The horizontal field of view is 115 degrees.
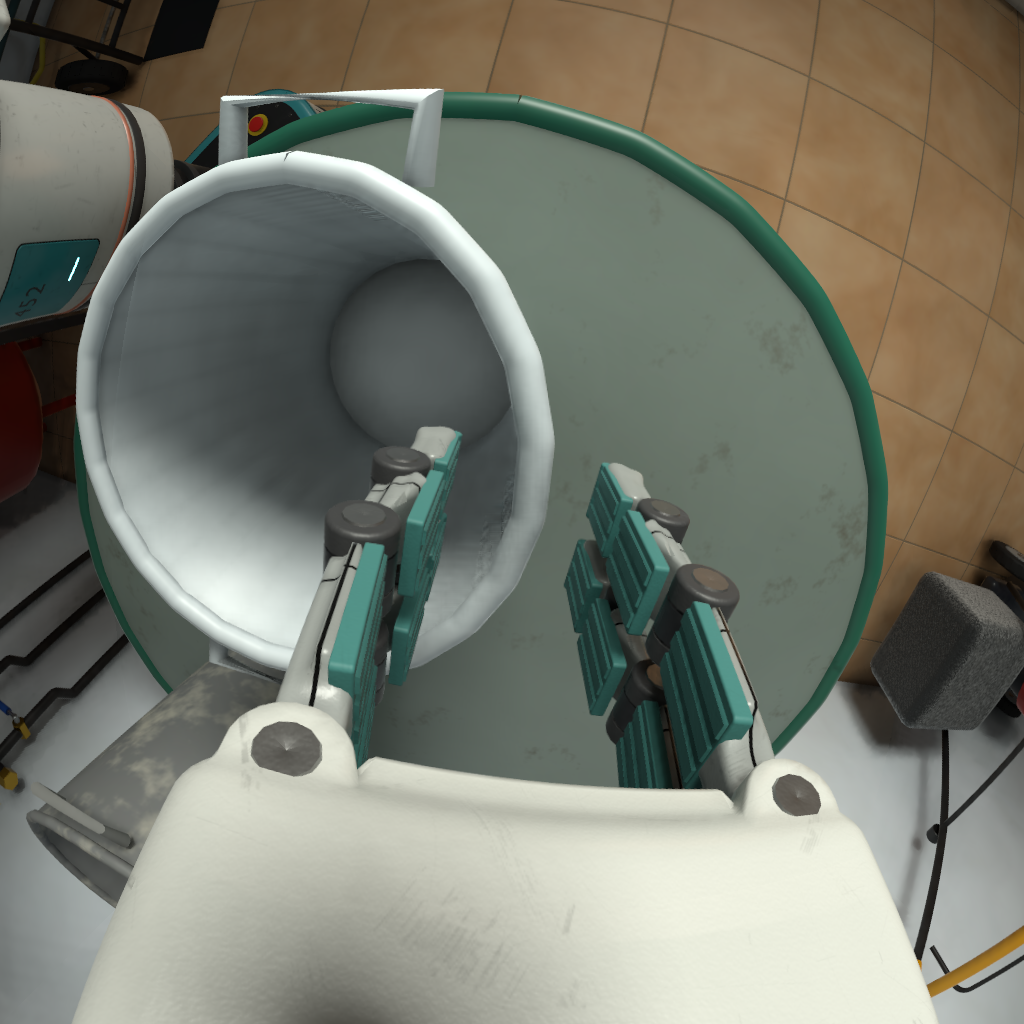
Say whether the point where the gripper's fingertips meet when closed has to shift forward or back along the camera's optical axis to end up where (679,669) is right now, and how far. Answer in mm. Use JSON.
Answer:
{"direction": "back", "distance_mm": 58}

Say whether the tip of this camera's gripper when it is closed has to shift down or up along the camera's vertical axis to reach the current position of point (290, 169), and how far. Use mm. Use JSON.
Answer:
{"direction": "up", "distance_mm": 120}

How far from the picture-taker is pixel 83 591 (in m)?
0.97

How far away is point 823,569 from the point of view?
1.425 feet

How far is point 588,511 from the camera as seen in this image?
0.16m

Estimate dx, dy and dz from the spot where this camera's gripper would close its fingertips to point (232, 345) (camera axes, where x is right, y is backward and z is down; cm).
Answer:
(-17.2, -12.0, -11.1)

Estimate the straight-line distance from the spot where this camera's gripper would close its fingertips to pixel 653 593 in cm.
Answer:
5.2

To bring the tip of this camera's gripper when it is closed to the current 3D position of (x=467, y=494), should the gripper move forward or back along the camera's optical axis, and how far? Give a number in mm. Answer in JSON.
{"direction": "forward", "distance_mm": 172}

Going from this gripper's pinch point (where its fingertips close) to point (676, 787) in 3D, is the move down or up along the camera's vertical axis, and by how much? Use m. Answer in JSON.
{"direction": "down", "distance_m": 0.043}

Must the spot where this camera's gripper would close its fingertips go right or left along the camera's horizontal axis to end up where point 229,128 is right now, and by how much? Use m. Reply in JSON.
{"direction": "left", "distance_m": 0.107}

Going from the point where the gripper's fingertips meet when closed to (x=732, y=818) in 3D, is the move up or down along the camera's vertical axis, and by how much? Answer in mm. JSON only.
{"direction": "down", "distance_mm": 27}

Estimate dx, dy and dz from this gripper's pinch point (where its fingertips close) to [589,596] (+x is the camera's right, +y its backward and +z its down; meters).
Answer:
(0.021, 0.001, 0.016)

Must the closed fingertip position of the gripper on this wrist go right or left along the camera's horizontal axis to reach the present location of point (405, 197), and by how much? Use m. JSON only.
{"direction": "left", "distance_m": 0.034}

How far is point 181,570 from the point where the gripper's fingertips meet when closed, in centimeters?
18.7

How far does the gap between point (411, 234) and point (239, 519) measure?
0.19 m

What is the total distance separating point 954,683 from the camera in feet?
2.77

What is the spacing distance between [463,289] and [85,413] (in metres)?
0.28

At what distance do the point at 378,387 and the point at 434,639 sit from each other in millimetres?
268

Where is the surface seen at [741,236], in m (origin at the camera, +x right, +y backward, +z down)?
(0.176, -0.326, -0.211)

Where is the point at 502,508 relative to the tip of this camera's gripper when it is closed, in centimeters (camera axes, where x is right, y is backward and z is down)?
(-0.6, -8.2, -1.1)
